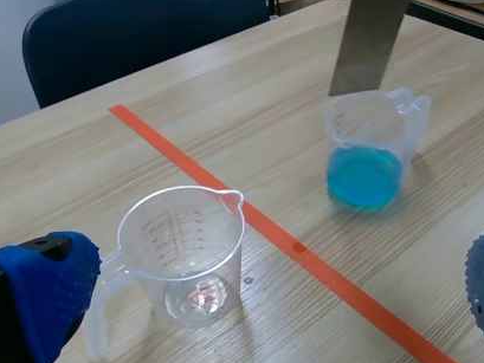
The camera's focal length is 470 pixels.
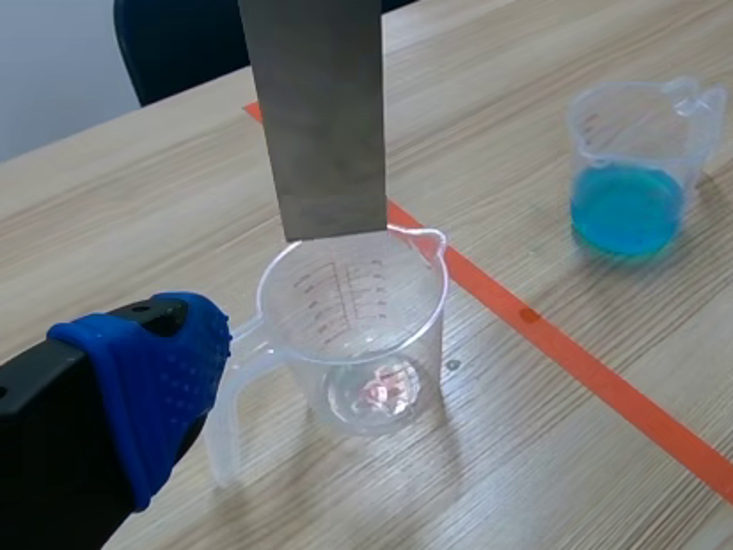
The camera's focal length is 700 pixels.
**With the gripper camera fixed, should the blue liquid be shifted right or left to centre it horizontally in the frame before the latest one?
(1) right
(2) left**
(2) left

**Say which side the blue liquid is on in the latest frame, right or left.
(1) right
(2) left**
(1) right

